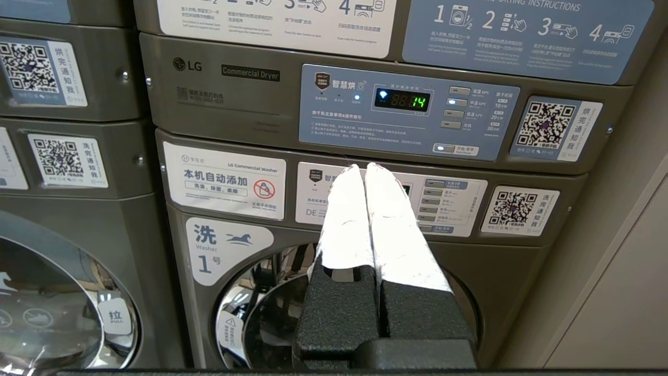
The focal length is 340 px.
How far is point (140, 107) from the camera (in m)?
0.512
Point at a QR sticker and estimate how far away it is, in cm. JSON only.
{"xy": [548, 116], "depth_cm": 44.7}
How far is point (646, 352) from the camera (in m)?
0.613
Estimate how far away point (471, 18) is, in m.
0.383
